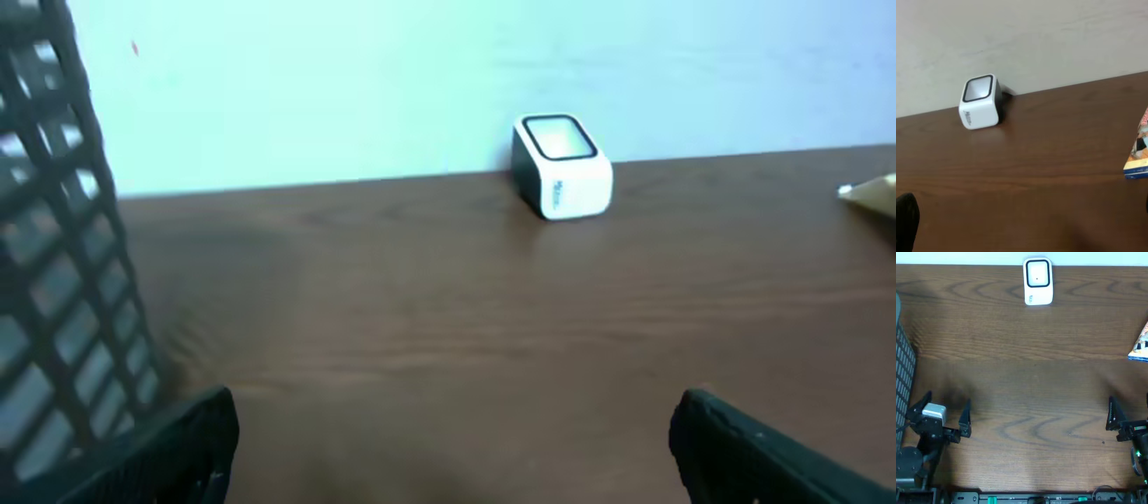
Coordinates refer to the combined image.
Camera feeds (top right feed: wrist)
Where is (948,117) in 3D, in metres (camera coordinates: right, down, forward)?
(-0.206, -0.023, 0.637)

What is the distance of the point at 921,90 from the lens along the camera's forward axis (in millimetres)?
673

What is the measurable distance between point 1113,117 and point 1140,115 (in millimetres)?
48

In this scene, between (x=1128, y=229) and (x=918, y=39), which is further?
(x=918, y=39)

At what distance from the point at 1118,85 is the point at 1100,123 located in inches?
6.42

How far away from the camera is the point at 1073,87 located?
589mm

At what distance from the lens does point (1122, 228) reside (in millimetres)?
249

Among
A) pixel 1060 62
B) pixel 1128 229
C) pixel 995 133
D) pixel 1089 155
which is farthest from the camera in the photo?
pixel 1060 62

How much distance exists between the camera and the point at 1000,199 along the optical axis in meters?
0.333

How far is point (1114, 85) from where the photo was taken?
0.538 meters

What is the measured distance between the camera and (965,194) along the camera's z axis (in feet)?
1.180

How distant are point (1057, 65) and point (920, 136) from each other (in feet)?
1.288

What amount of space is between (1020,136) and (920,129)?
0.320m

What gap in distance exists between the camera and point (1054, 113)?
50.1 cm

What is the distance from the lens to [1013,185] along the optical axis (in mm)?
348

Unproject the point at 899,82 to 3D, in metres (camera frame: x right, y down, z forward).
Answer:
(-0.364, -0.128, 0.674)

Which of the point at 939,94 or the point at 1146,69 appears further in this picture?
the point at 939,94

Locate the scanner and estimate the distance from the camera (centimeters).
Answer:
[979, 103], 49.2 centimeters
